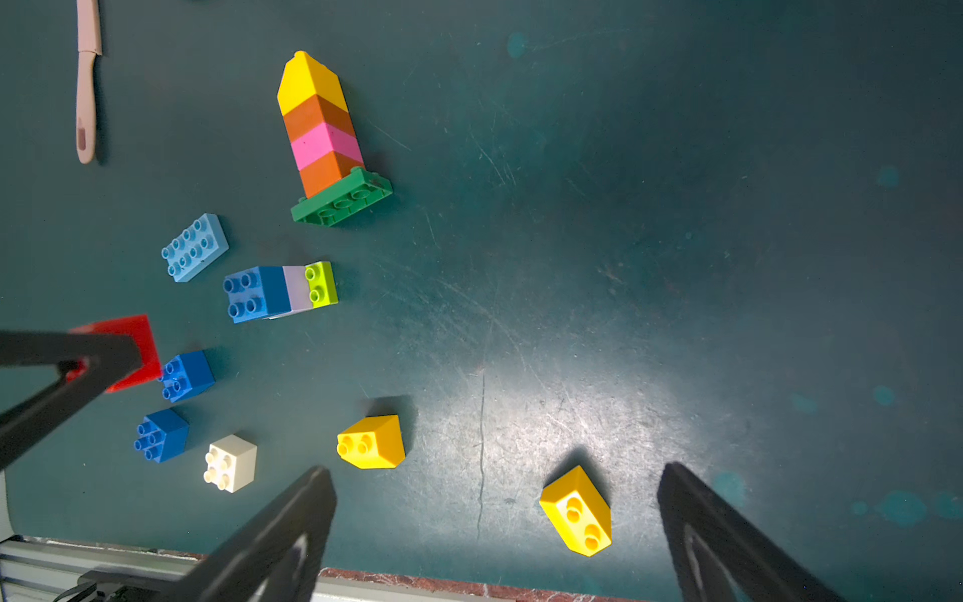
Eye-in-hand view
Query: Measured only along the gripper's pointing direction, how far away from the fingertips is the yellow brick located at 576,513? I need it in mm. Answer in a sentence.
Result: Along where the gripper points, the separation between its tips and the yellow brick located at 576,513 is 60 mm.
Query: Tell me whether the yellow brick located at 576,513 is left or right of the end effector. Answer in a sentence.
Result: Relative to the end effector, the yellow brick located at 576,513 falls on the right.
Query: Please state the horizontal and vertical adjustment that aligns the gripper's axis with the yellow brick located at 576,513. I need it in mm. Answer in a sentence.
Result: To line the gripper up with the yellow brick located at 576,513 in its own frame, it should move 50 mm to the right and 103 mm down.
